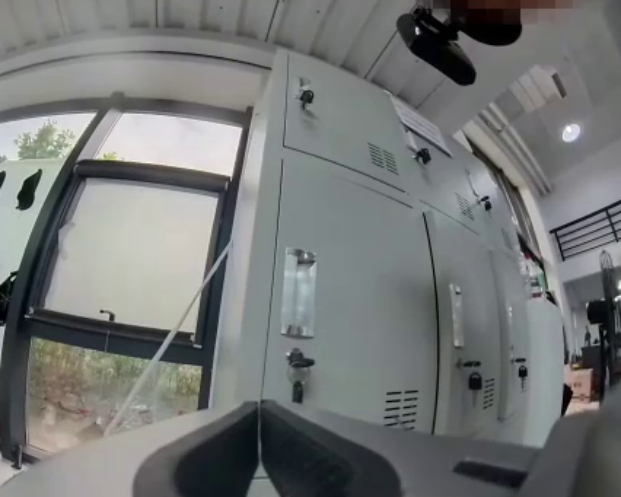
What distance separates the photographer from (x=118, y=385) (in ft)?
1.869

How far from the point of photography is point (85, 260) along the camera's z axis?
66.1 cm

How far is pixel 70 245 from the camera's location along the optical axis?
649 mm

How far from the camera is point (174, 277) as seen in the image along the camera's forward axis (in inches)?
32.24

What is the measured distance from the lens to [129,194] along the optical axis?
2.865 feet

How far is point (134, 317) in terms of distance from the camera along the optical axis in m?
0.679

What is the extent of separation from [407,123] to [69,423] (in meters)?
1.702

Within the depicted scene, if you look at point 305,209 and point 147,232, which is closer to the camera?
point 305,209

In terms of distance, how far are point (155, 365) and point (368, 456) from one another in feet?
2.064

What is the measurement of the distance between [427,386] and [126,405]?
0.699 meters

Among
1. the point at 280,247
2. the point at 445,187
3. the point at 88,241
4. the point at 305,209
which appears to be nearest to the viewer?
the point at 280,247

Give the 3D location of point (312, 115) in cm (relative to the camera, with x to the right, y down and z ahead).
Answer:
(1.3, -25.8, 41.5)

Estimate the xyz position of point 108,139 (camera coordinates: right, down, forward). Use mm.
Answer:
(-1199, -779, 988)

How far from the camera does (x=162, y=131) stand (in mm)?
1158

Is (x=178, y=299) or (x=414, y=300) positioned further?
(x=178, y=299)

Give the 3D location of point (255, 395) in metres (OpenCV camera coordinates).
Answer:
(-0.050, 0.149, 0.185)

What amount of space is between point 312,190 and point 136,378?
0.989 metres

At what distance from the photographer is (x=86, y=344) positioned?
51.4 centimetres

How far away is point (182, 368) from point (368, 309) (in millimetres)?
860

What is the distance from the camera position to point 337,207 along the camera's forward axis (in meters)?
0.335

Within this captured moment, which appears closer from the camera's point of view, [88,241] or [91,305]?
[91,305]

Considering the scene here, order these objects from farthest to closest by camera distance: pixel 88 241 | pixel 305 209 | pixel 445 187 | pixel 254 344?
pixel 88 241, pixel 445 187, pixel 305 209, pixel 254 344

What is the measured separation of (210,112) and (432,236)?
156.5 centimetres
